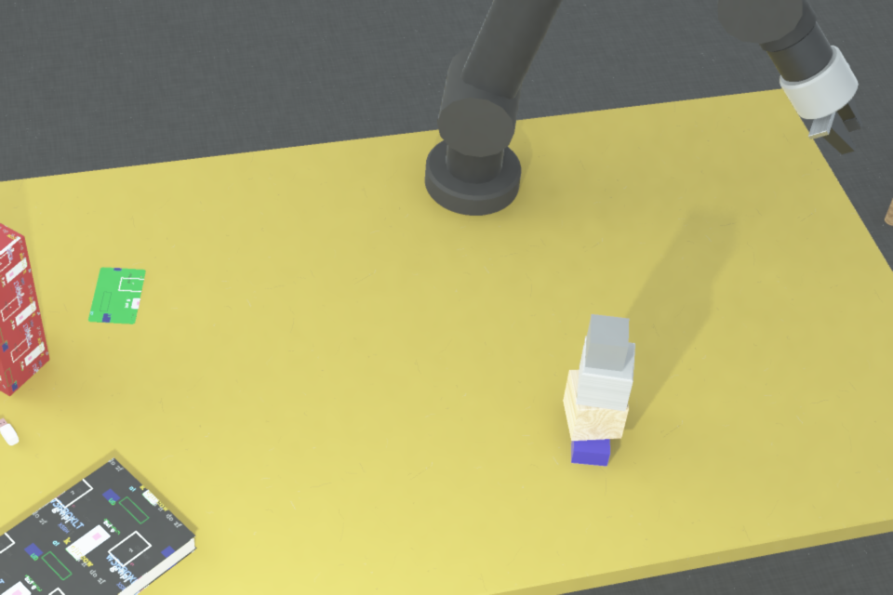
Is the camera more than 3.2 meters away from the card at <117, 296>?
no
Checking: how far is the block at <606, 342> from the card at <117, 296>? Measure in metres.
approximately 0.59 meters
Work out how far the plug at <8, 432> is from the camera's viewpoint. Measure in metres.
approximately 1.60 meters
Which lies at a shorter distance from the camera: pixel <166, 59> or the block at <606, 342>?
the block at <606, 342>
